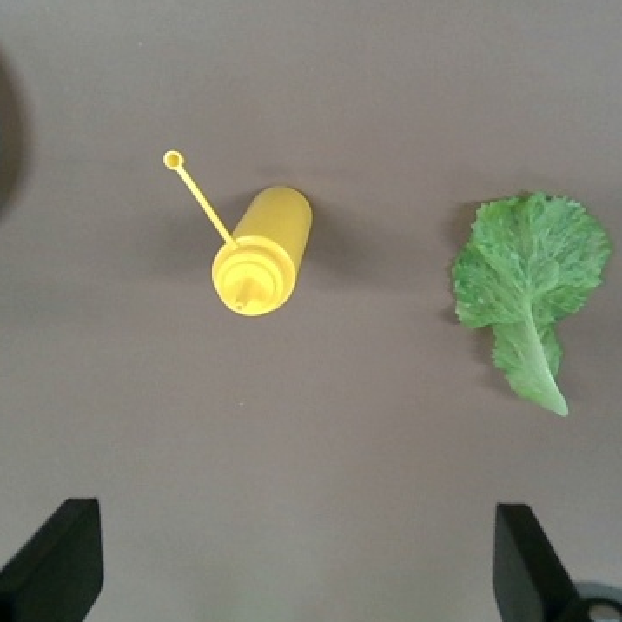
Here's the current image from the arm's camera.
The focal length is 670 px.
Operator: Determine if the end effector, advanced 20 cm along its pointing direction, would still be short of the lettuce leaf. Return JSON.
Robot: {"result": true}
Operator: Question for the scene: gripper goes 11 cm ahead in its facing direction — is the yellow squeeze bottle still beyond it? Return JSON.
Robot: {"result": true}
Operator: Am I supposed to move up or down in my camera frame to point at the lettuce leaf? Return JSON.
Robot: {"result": "up"}
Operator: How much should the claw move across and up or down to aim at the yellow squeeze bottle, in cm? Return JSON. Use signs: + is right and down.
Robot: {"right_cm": -3.7, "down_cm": -4.2}
